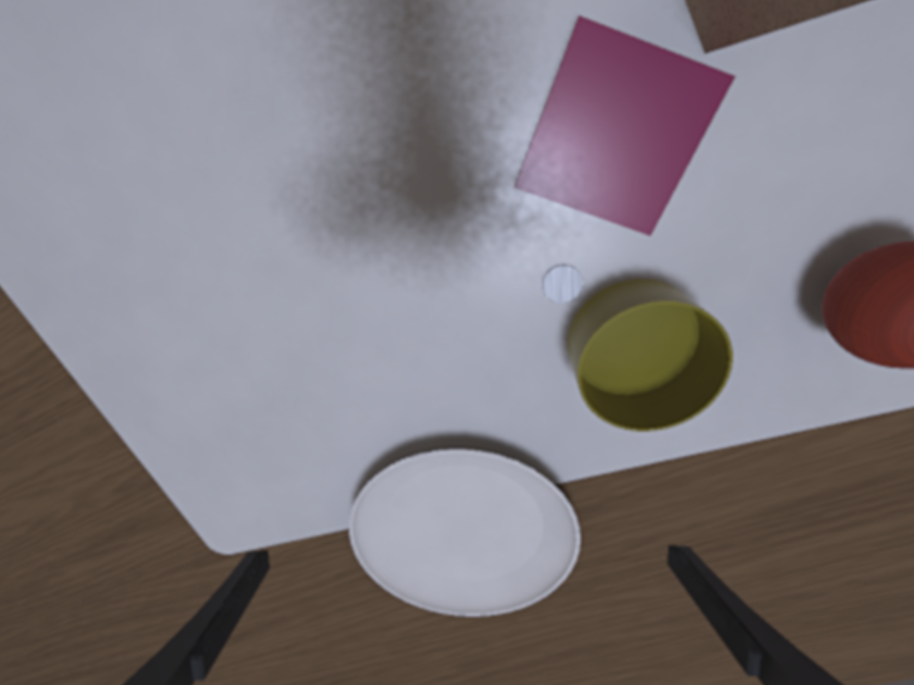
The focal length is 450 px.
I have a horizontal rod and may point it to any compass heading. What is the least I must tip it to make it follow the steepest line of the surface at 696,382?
89°.

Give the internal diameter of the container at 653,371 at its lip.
8cm.

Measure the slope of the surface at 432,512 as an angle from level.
0°.

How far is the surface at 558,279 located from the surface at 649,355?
8cm.

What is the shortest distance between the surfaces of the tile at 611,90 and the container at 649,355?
3cm.

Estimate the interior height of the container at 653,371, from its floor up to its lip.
4cm.

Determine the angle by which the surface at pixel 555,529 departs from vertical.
65°.

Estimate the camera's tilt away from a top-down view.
26°.

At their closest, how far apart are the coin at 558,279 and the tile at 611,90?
3cm.

